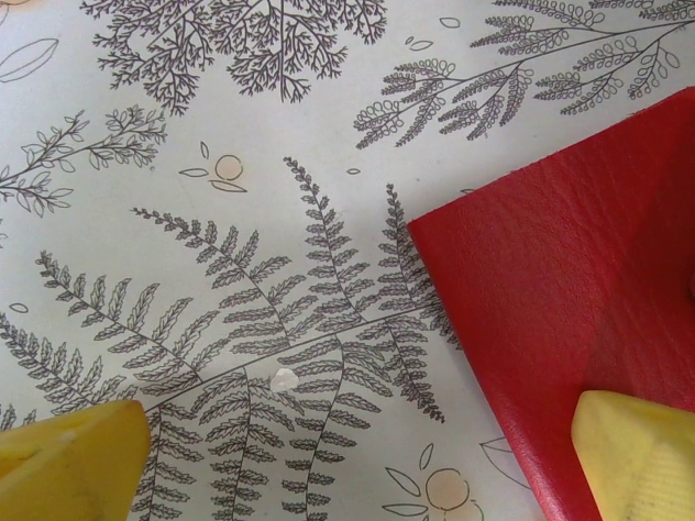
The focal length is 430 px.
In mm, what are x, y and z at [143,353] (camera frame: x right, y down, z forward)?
(-54, 24, 113)

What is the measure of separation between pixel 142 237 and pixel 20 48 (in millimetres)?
67

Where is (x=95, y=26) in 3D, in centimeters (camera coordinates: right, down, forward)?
(-7.2, -6.7, 12.2)

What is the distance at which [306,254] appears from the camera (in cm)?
11.3

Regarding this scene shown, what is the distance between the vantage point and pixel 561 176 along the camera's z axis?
0.098m

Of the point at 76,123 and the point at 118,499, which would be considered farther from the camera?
the point at 76,123

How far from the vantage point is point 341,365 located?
109mm

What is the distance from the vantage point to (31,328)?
115 millimetres

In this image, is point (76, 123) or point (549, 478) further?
point (76, 123)

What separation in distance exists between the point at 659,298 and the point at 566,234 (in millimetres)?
24

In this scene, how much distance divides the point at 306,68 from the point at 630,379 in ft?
0.364

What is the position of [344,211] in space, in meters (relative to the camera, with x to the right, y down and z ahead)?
(-0.001, -0.013, 0.113)

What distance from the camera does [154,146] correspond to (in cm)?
11.8

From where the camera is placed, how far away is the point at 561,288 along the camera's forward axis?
96 millimetres

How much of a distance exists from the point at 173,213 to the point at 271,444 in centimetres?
6.6

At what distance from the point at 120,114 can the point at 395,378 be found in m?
0.104

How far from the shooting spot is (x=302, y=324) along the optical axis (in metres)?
0.111

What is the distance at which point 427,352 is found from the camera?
0.108m

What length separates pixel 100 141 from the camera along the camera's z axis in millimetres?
119

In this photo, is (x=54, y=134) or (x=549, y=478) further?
(x=54, y=134)
